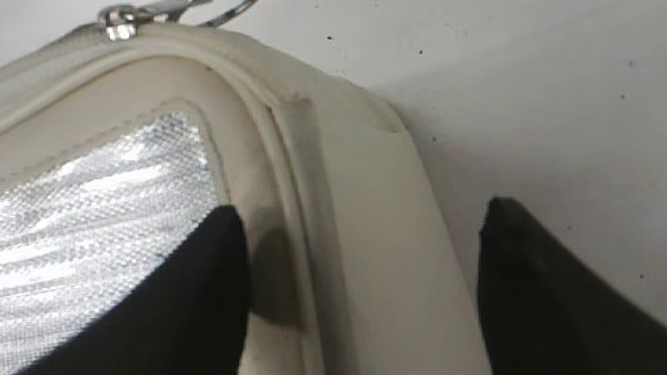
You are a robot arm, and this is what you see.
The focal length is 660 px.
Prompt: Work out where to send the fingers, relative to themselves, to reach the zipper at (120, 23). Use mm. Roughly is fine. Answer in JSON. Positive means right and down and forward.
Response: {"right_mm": -49, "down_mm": -35, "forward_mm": 33}

